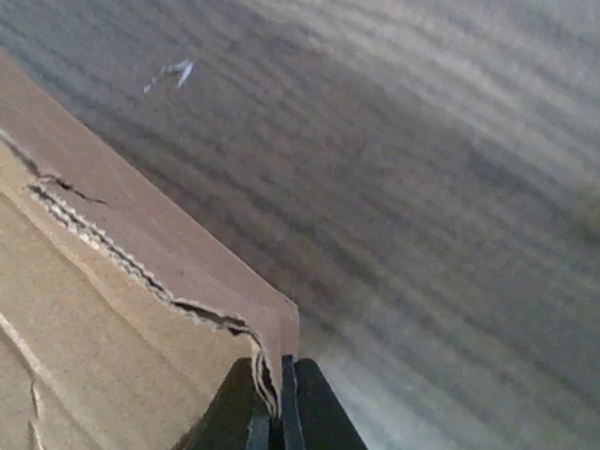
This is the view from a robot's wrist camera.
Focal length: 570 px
Of pixel column 580, row 12 and pixel column 92, row 58, the camera is closer to pixel column 580, row 12.
As far as I can tell, pixel column 478, row 376 is 187 millimeters from the camera.
The Euclidean distance from pixel column 455, row 295 to pixel column 478, row 376 measures 26 millimeters.
The distance between the lens and pixel column 237, row 243 is 211 millimeters.
Pixel column 464, row 407 appears at a camera distance of 186 millimeters.
